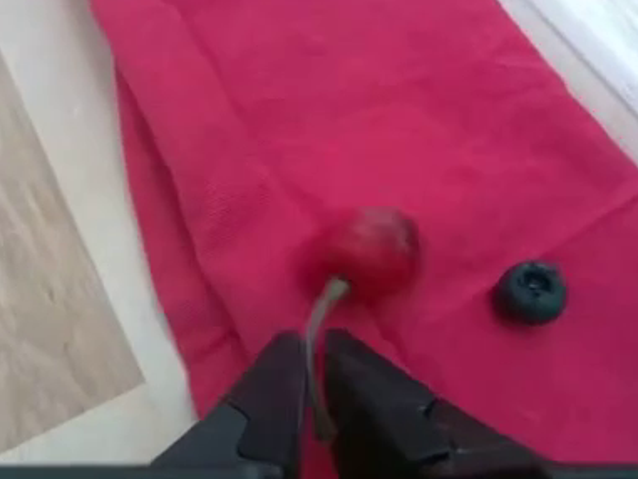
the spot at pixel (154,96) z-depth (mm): 140
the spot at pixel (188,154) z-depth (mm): 134
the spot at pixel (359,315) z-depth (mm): 126
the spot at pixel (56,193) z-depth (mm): 136
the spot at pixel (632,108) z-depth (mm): 179
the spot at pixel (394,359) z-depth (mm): 124
